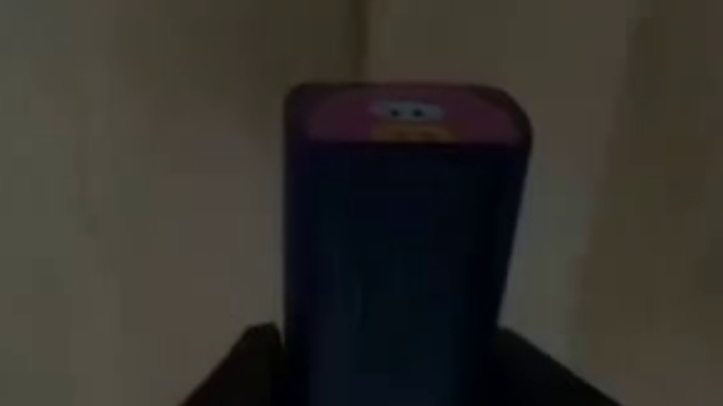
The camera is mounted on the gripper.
**Question:** Quick one: depth of the surface at (100, 328)? Measure in centimetres.
**Answer:** The photo places the surface at (100, 328) at a depth of 16.6 centimeters.

**Question:** What's the range from the camera to the long purple block at (402, 315)? Measure in centimetres.
**Answer:** The estimated depth of the long purple block at (402, 315) from the camera is 9.1 centimeters.

**Question:** How far does the camera sit from the surface at (523, 251)? Measure in centimetres.
**Answer:** The surface at (523, 251) sits 16.5 centimeters from the camera.

**Question:** Which is the closer of the two, the surface at (694, 345) or the surface at (77, 102)?
**Answer:** When the surface at (694, 345) and the surface at (77, 102) are compared by distance to the camera, the closer is the surface at (77, 102).

**Question:** From this vantage point, how far off is the surface at (716, 221)? Measure in centimetres.
**Answer:** The surface at (716, 221) has a depth from the camera of 16.5 centimeters.

**Question:** So how far away from us is the surface at (664, 60) in this picture? Measure in centimetres.
**Answer:** The scene depth at the surface at (664, 60) is 14.9 centimeters.

**Question:** Estimate depth: the surface at (694, 209). Measure in centimetres.
**Answer:** The z-distance from the camera to the surface at (694, 209) is 16.4 centimeters.

